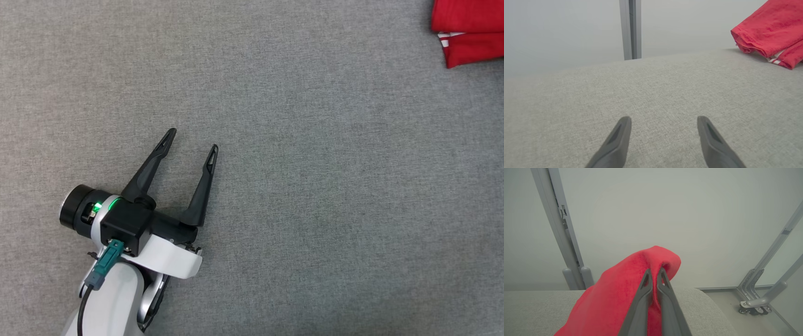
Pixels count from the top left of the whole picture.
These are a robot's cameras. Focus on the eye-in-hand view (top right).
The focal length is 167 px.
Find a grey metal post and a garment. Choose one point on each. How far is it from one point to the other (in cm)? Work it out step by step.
Grey metal post: pixel (629, 17), depth ≈ 52.2 cm
Garment: pixel (792, 27), depth ≈ 30.0 cm
Gap in the image plane ≈ 37.7 cm
Depth gap = 52.2 − 30.0 = 22.2 cm
Straight-line distance = √(gap in the image plane² + depth gap²) = √(37.7² + 22.2²) = 43.8 cm
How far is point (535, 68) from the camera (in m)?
0.455
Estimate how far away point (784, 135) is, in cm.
14.5
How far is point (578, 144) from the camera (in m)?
0.128
